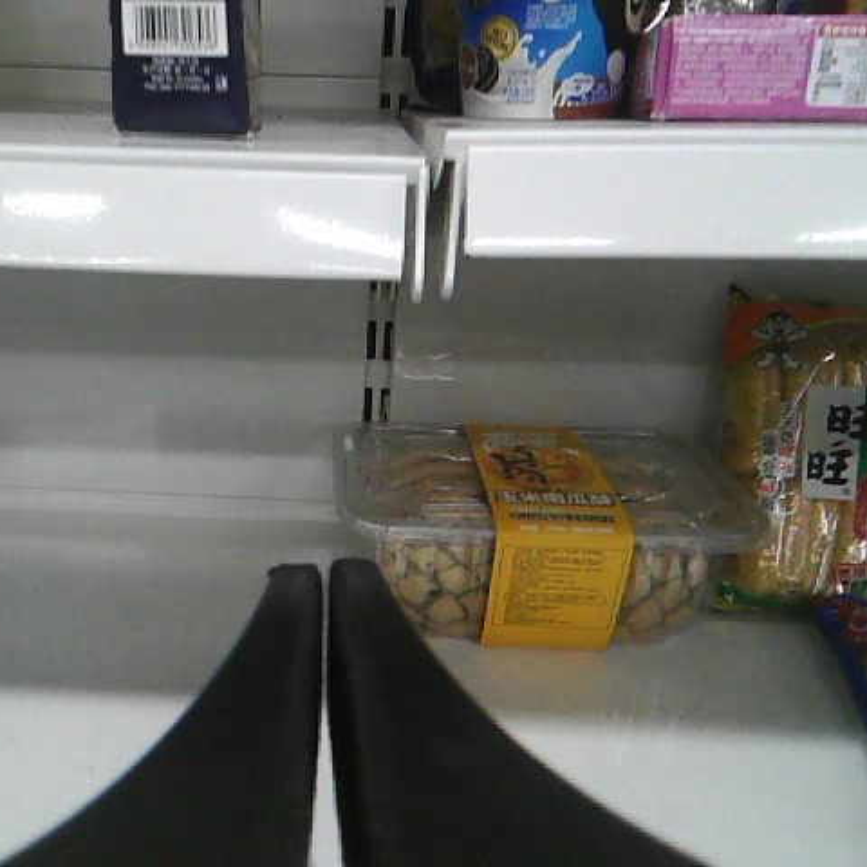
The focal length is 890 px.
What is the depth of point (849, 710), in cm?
49.2
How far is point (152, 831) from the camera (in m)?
0.062
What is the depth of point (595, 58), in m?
0.351
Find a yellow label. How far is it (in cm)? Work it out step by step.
Pixel: (544, 531)
Endpoints: (496, 540), (633, 530)
Span in the image = sqrt((633 - 496)^2 + (540 - 530)^2) = 137 px
Real span: about 7.3 cm
Depth = focal length * real span / span in the image = 890 * 7.3 / 137 = 47.4 cm
